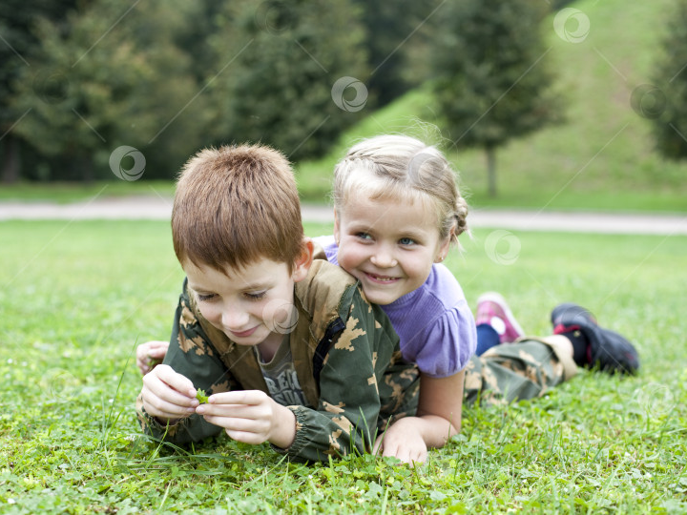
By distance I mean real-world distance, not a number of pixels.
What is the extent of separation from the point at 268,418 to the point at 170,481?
44cm

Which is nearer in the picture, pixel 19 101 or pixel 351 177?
pixel 351 177

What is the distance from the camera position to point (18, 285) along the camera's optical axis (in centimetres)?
725

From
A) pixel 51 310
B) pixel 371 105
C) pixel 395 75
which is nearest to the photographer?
pixel 51 310

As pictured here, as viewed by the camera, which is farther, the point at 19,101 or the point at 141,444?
the point at 19,101

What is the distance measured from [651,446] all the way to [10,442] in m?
2.57

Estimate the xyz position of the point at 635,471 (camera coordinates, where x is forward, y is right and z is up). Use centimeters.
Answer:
(249, 107, -78)

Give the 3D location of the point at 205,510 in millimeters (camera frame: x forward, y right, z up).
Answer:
(2112, -431, -792)

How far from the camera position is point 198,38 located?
143ft

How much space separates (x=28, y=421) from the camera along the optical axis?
2854mm

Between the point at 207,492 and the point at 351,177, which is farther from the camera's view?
the point at 351,177

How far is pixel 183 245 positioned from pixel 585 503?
61.1 inches

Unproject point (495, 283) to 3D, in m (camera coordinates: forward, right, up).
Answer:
(8.03, 1.80, -0.31)

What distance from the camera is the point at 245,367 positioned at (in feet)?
8.96

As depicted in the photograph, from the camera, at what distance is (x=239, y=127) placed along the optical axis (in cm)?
2612

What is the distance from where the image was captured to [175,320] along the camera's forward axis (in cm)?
275

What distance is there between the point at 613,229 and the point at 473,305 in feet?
42.9

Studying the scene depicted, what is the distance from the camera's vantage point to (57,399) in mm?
3196

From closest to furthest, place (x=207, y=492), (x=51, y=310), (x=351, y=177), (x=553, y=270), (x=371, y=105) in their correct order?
(x=207, y=492)
(x=351, y=177)
(x=51, y=310)
(x=553, y=270)
(x=371, y=105)

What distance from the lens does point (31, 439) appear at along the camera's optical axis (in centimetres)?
268

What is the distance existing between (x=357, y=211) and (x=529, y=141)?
1135 inches

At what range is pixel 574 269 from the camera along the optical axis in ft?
32.3

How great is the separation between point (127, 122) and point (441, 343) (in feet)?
80.6
